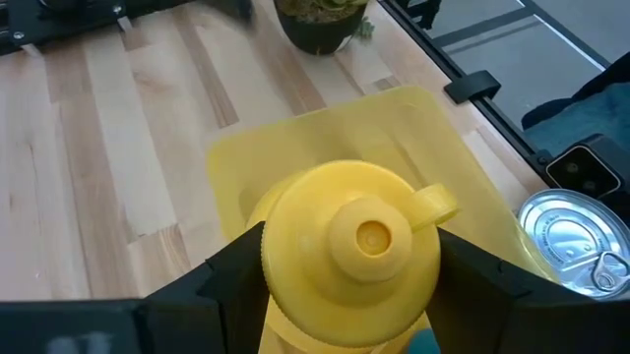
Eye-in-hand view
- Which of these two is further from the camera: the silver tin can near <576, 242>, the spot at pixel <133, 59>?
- The spot at pixel <133, 59>, it's more distant.
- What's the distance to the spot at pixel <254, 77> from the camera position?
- 35.3 centimetres or so.
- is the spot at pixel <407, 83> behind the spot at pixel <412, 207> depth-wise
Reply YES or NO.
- YES
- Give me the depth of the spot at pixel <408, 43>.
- Approximately 38.1 centimetres.
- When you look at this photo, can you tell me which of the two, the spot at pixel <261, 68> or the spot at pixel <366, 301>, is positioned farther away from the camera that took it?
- The farther one is the spot at pixel <261, 68>.
